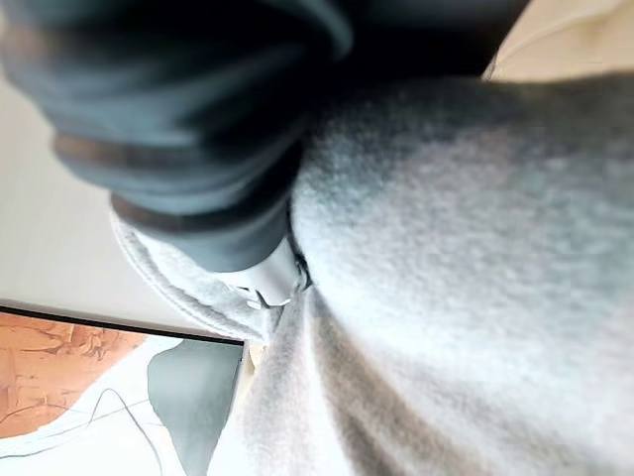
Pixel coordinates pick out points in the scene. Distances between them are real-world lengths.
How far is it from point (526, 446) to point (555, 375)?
0.022 metres

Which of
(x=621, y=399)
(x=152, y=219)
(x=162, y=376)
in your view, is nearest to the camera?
(x=621, y=399)

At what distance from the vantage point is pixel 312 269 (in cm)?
9.6

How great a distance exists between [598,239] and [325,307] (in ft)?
0.219

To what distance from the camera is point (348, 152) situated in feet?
0.251

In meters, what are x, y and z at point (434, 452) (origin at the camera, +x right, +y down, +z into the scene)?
(0.034, 0.052, 0.082)

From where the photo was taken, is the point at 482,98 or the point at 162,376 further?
the point at 162,376

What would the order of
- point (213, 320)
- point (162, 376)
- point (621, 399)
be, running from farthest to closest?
1. point (162, 376)
2. point (213, 320)
3. point (621, 399)

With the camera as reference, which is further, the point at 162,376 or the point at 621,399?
the point at 162,376

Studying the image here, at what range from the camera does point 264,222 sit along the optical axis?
8.2cm

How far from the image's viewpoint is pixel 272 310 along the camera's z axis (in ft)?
0.411

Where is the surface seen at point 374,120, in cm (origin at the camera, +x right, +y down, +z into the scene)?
(1.7, -3.1, 7.2)

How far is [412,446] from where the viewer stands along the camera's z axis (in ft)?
0.277

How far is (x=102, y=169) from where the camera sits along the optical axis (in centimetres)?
6.7

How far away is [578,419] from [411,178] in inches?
2.31

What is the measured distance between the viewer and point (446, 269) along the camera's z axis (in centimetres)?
6.8

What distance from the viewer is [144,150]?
0.062 meters

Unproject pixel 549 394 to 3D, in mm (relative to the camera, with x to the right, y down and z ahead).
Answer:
(50, 29, 64)

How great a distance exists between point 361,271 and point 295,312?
0.125 ft

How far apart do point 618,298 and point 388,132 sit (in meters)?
0.052

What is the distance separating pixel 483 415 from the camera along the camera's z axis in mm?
76

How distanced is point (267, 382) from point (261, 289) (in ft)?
0.108

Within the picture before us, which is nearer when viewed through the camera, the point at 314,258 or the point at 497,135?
the point at 497,135
